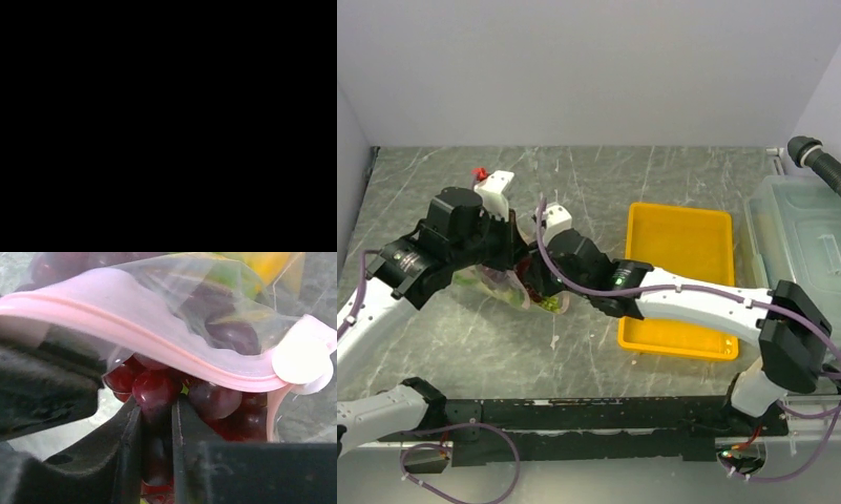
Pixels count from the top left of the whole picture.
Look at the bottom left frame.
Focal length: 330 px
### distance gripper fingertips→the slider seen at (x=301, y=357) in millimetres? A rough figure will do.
67 mm.

